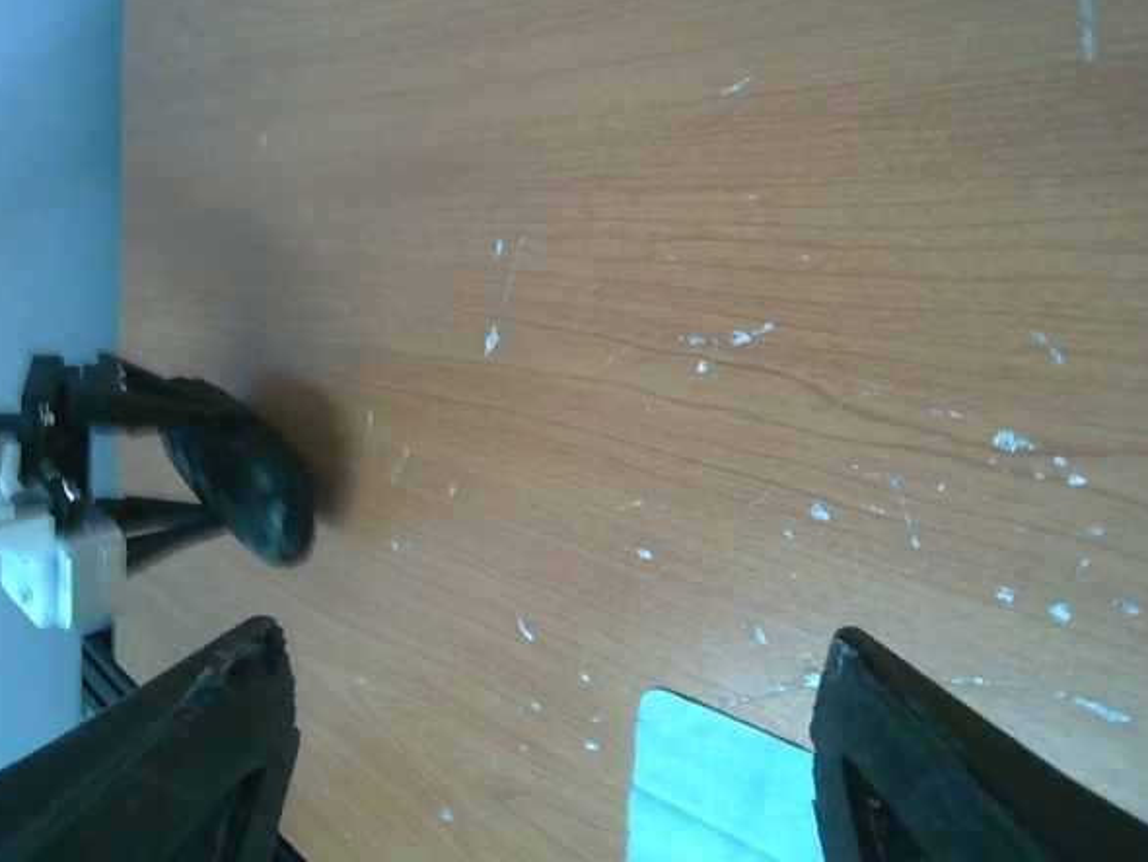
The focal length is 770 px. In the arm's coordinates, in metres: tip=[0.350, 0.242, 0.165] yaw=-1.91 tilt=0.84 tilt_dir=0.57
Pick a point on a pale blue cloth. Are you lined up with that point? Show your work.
Pale blue cloth: pixel (722, 792)
Where the gripper would land if it went straight down: (930, 503)
Error right in the picture ≈ -0.066 m
Error up in the picture ≈ -0.105 m
Picture right, in the arm's axes = (cos(yaw), sin(yaw)) = (cos(-1.91), sin(-1.91)) = (-0.333, -0.943)
Picture up, in the arm's axes = (-sin(yaw), cos(yaw)) = (0.943, -0.333)
Move = error right × picture right + error up × picture up = -0.066 × (-0.333, -0.943) + (-0.105) × (0.943, -0.333) = (-0.077, 0.097) m
Target = tip + move = (0.350, 0.242) + (-0.077, 0.097) = (0.273, 0.339) m
Distance to move = √((-0.077)² + 0.097²) = 0.124 m
Lined up (within 0.02 m)? 0.124 ≥ 0.02, so no
